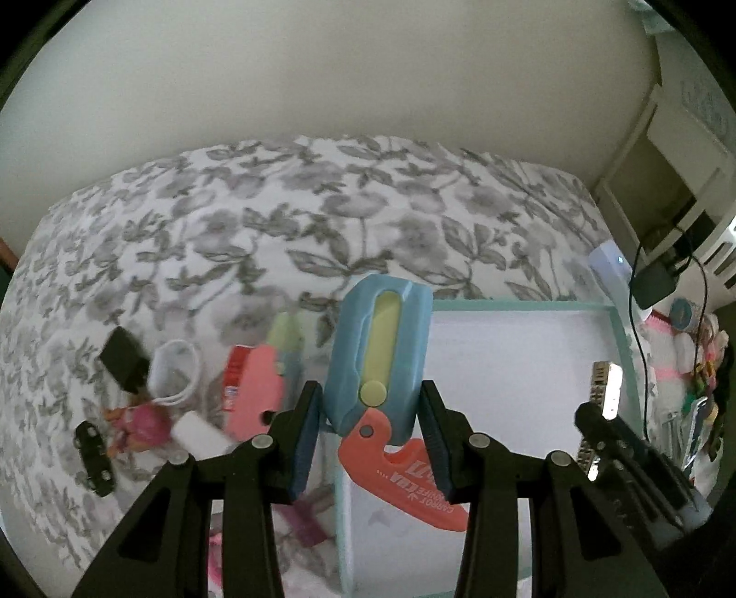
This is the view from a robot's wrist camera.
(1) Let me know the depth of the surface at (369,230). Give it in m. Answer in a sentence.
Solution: From where the picture was taken, the surface at (369,230) is about 0.267 m away.
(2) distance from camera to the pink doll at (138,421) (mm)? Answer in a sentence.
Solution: From the viewpoint of this photo, the pink doll at (138,421) is 150 mm away.
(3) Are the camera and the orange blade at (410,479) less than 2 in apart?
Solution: nope
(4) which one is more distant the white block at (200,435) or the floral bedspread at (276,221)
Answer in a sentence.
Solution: Between the white block at (200,435) and the floral bedspread at (276,221), the greater distance from the camera belongs to the floral bedspread.
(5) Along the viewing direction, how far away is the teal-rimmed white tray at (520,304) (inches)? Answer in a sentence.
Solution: Along the camera's viewing axis, the teal-rimmed white tray at (520,304) is 8.4 in out.
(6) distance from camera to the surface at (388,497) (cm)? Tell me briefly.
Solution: The surface at (388,497) is at a depth of 9.2 cm.
